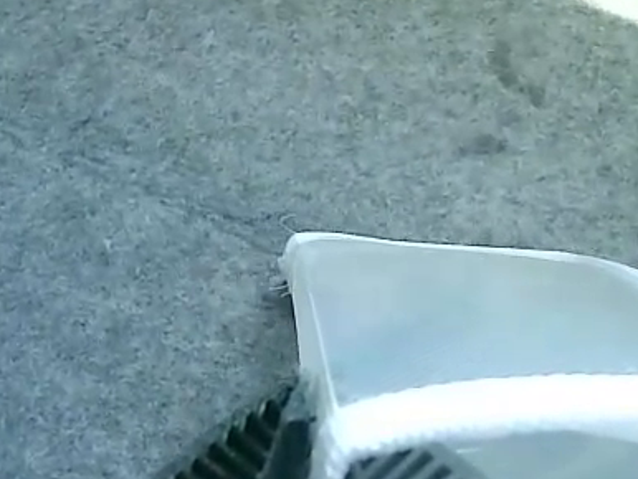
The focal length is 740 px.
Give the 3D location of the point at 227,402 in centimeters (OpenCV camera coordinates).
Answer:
(-3.5, 6.2, 28.5)

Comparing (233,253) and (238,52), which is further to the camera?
(238,52)

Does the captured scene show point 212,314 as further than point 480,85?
No

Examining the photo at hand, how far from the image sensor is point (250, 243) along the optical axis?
316 mm

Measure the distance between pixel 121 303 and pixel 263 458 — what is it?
207 millimetres

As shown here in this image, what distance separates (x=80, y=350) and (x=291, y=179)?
0.370 feet

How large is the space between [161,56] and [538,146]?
0.587ft

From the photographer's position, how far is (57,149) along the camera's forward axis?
33.5 cm

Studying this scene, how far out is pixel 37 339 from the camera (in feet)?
0.97

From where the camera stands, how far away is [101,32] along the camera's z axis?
365mm

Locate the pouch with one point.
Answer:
(519, 326)

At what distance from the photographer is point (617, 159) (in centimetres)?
33.5

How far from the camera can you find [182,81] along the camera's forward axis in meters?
0.35

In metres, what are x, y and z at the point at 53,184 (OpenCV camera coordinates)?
(-0.113, -0.023, 0.328)

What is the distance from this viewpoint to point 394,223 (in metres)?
0.32

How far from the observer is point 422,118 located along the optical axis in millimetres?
345

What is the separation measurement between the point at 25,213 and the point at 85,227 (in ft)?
0.09
